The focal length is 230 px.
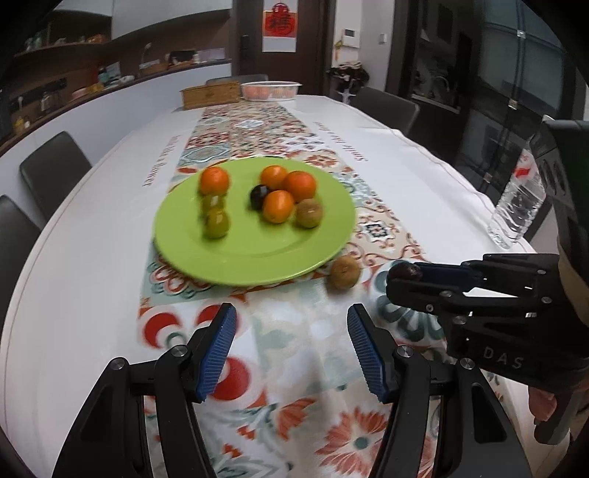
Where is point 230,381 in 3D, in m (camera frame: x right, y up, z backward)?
(-0.041, -0.089, -0.130)

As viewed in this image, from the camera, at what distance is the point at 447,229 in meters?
0.253

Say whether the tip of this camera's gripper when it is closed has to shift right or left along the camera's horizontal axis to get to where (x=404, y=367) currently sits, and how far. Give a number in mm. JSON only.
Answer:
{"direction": "right", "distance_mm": 41}

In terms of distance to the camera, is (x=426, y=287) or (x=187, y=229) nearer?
(x=426, y=287)

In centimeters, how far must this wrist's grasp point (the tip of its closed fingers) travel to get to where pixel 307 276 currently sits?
6.7

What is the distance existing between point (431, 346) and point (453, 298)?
0.257 ft

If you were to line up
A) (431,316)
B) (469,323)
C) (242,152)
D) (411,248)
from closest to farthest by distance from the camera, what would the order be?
(469,323)
(431,316)
(411,248)
(242,152)

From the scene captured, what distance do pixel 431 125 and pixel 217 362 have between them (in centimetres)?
256.4

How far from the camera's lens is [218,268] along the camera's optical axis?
0.175m

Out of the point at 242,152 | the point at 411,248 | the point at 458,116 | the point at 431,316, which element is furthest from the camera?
the point at 458,116

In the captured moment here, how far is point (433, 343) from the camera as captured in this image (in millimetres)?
148

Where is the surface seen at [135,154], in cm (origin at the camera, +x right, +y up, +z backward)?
(-37.4, 22.7, -41.2)

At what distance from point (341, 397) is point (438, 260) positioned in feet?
0.590

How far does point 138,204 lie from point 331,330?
297mm

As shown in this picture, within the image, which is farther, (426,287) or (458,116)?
(458,116)

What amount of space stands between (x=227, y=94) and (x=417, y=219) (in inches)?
35.49

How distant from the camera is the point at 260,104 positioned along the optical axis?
2.438 feet

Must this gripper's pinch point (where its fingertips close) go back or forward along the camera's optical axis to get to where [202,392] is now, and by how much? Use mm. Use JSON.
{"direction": "back", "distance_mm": 68}

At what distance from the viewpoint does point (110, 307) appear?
156 mm

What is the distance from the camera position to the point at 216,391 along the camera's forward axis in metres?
0.124

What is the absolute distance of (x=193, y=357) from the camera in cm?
7.5

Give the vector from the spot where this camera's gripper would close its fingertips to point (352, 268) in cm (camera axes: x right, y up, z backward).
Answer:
(4.7, 2.0, -4.2)

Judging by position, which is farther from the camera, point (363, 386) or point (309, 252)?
point (309, 252)

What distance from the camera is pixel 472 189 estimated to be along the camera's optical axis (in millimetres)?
353

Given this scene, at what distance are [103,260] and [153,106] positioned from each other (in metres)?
1.881

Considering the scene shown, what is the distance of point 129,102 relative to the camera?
1.163 meters

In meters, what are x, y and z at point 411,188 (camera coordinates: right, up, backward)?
(0.194, 0.099, -0.321)
